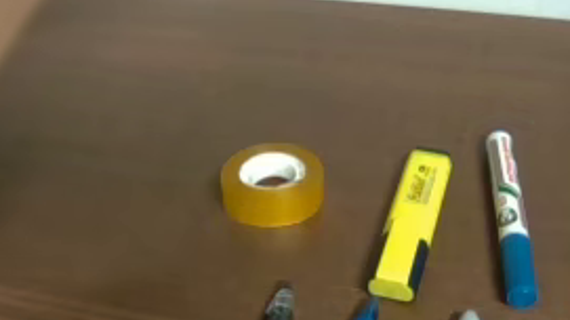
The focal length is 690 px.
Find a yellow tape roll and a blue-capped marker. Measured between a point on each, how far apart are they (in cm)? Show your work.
Yellow tape roll: pixel (274, 171), depth ≈ 38.5 cm
Blue-capped marker: pixel (512, 224), depth ≈ 34.9 cm
Difference across the image ≈ 12.7 cm
Depth difference = 38.5 - 34.9 = 3.6 cm
Total distance = sqrt(difference across the image^2 + depth difference^2) = sqrt(12.7^2 + 3.6^2) = 13.2 cm
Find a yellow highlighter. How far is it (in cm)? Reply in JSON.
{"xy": [419, 198], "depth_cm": 36.7}
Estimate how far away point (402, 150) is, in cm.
42.6
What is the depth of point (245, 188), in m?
0.363
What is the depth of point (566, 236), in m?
0.364
